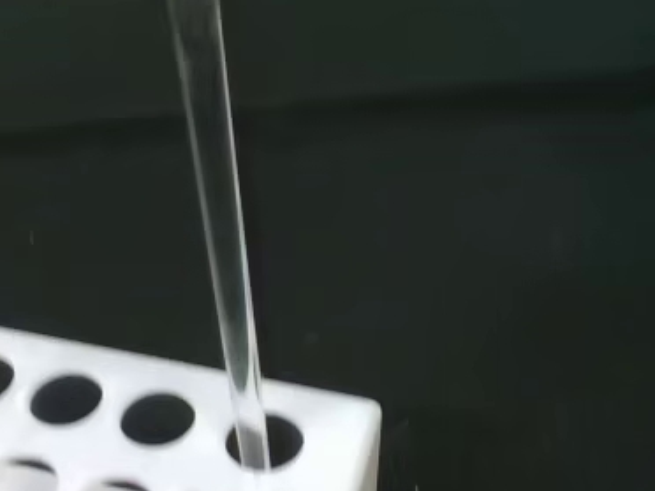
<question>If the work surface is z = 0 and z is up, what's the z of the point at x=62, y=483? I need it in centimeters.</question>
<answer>8.8 centimeters</answer>
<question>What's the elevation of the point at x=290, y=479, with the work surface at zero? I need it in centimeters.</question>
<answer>8.8 centimeters</answer>
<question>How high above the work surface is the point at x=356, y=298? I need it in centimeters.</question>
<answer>0.0 centimeters</answer>
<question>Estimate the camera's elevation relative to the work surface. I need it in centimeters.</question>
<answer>32.6 centimeters</answer>
